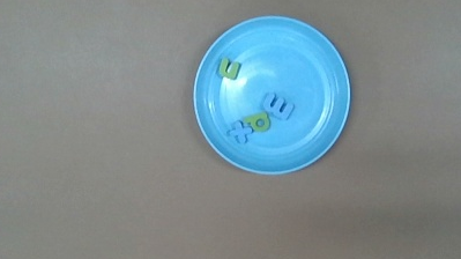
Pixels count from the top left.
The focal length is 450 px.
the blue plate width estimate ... 8 inches
